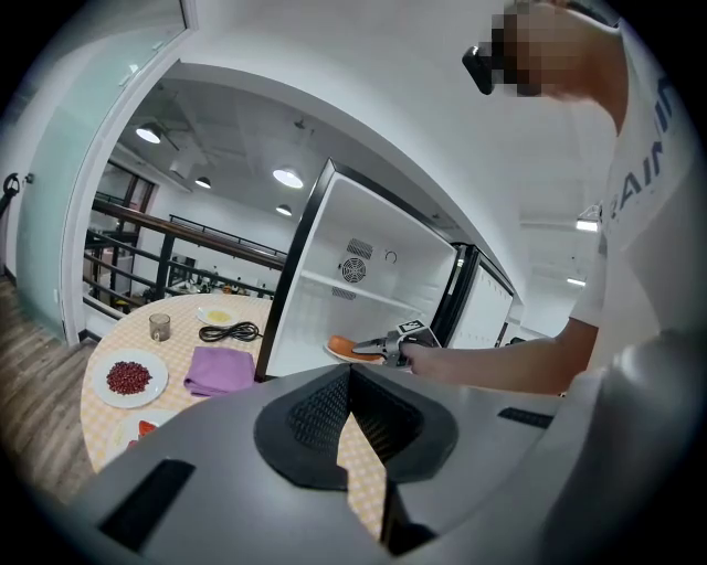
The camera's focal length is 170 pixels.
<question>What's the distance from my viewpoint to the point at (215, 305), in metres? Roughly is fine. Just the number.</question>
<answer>0.53</answer>
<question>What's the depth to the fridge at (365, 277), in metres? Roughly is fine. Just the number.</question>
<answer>0.53</answer>
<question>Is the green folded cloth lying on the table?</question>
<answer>The folded cloth on the table is purple, not green.</answer>
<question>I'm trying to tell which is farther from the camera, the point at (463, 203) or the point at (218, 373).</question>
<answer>point at (463, 203)</answer>
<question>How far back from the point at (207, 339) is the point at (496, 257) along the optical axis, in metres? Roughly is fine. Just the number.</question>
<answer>1.58</answer>
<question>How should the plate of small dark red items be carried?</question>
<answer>Keep it level so nothing spills</answer>
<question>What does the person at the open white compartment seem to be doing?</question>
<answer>Placing or picking up food with a gripper</answer>
